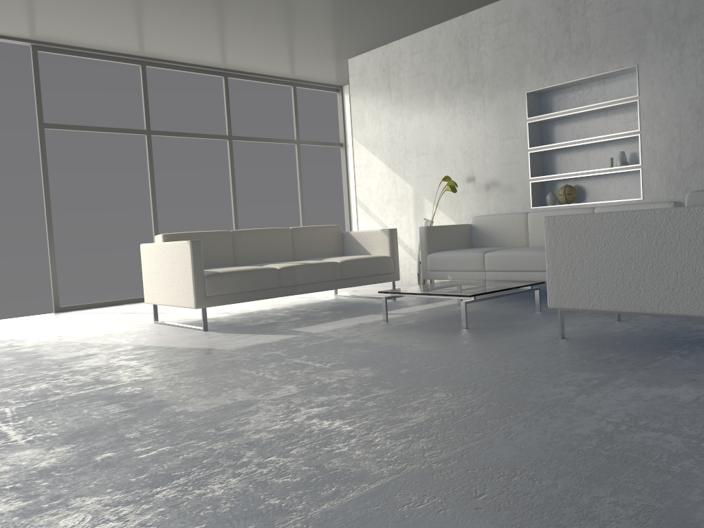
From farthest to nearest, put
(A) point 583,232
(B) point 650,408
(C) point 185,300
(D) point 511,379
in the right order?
1. (C) point 185,300
2. (A) point 583,232
3. (D) point 511,379
4. (B) point 650,408

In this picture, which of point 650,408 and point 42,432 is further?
point 42,432

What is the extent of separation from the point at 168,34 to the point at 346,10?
167cm

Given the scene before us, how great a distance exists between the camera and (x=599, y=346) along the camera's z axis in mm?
2705

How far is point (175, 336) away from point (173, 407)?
1715 mm

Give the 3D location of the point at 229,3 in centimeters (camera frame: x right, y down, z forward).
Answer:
(-100, -212, 497)

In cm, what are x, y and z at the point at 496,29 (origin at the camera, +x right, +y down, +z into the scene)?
(126, -204, 532)

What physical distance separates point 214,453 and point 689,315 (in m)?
1.92

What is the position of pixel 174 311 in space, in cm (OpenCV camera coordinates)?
(-152, 41, 525)

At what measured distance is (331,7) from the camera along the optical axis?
5198 millimetres

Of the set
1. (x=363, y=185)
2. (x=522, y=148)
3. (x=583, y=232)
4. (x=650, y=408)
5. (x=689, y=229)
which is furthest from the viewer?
(x=363, y=185)

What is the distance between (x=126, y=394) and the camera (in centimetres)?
238

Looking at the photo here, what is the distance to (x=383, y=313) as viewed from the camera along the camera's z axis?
12.7 feet

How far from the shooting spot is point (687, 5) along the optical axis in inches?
164

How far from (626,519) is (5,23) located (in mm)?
5780

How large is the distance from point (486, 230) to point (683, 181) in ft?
5.10

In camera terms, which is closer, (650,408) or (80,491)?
(80,491)

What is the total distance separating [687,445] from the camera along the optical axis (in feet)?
4.92

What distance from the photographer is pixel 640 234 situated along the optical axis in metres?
2.55

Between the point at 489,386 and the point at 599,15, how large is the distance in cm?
367

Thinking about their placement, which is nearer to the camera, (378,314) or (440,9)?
(378,314)

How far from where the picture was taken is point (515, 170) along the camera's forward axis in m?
5.29

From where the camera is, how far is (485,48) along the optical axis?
542 cm
